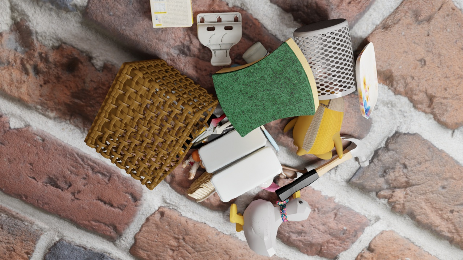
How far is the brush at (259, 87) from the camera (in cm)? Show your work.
Opposite edges: (223, 112), (312, 71)
Actual size across the line of sight ~ 26.1 cm
Size in pixels = sqrt((312 - 223)**2 + (112 - 71)**2) = 98 px
Focal length ~ 330 px
Distance from the camera = focal length * actual size / size in pixels = 330 * 26.1 / 98 = 87.9 cm
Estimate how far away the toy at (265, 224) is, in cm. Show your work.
Opposite edges: (230, 222), (309, 207)
Actual size across the line of sight ~ 27.2 cm
Size in pixels = sqrt((309 - 230)**2 + (222 - 207)**2) = 80 px
Distance from the camera = focal length * actual size / size in pixels = 330 * 27.2 / 80 = 112.2 cm
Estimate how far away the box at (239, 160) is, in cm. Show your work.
Opposite edges: (211, 182), (274, 151)
Actual size across the line of sight ~ 21.0 cm
Size in pixels = sqrt((274 - 211)**2 + (182 - 151)**2) = 70 px
Distance from the camera = focal length * actual size / size in pixels = 330 * 21.0 / 70 = 99.0 cm
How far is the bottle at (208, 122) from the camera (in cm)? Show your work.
Opposite edges: (181, 151), (225, 114)
Actual size across the line of sight ~ 18.0 cm
Size in pixels = sqrt((225 - 181)**2 + (151 - 114)**2) = 57 px
Distance from the camera = focal length * actual size / size in pixels = 330 * 18.0 / 57 = 104.2 cm
